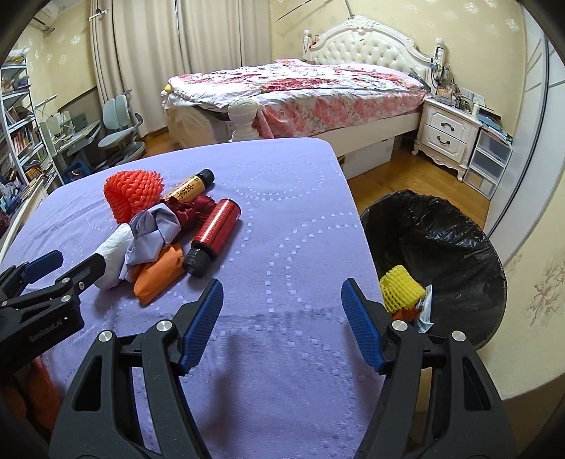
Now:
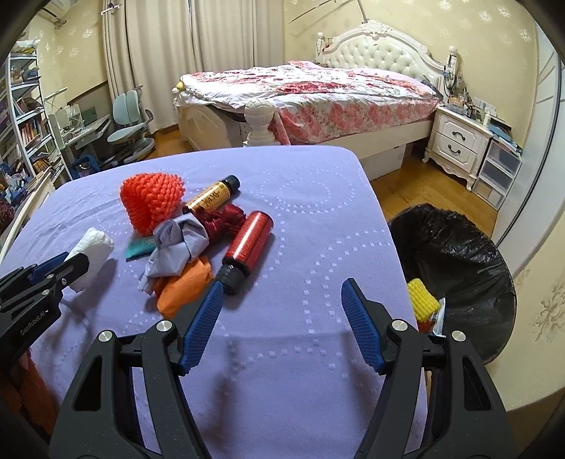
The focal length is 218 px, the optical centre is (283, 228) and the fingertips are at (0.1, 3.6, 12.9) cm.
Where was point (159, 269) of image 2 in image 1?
[137, 257]
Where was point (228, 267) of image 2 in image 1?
[195, 250]
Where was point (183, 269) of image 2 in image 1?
[158, 255]
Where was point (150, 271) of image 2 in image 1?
[129, 260]
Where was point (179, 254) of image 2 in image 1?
[154, 241]
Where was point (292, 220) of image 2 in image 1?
[261, 207]
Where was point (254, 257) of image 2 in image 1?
[220, 241]
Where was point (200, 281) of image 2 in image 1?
[171, 266]
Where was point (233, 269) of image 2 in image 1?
[199, 251]
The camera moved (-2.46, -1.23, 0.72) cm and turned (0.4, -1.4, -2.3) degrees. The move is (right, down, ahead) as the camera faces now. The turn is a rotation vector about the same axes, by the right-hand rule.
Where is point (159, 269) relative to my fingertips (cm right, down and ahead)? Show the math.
Match in image 1: (137, 257)
Lens distortion: too large to triangulate
Depth by eye ≈ 13.8 cm
Right of the camera ≈ -9.0 cm
Down from the camera ≈ 3.0 cm
Offset = (right, down, depth) - fingertips = (-9.0, 3.0, 13.8) - (0.1, 3.6, 12.9) = (-9.1, -0.6, 0.9) cm
If I closed now, would that point be between the fingertips? no
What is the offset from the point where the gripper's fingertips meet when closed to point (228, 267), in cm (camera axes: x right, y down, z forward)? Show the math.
Match in image 1: (195, 250)
Lens distortion: too large to triangulate
Depth by eye ≈ 14.9 cm
Right of the camera ≈ -3.9 cm
Down from the camera ≈ 2.8 cm
Offset = (right, down, depth) - fingertips = (-3.9, 2.8, 14.9) - (0.1, 3.6, 12.9) = (-4.0, -0.8, 2.0) cm
If I closed now, would that point be between the fingertips? no
